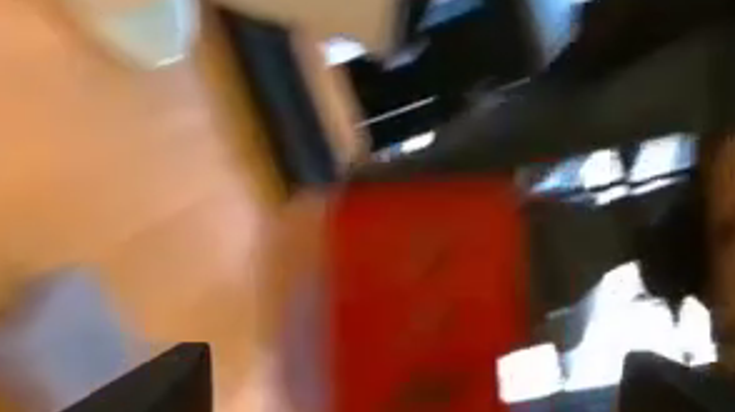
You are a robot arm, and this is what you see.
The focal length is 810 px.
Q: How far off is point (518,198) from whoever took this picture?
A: 11.7 centimetres
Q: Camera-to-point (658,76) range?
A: 12.7 centimetres
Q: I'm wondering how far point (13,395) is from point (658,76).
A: 24.9 centimetres
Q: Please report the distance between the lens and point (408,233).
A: 10.9 centimetres
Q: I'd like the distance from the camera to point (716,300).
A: 16.0 centimetres
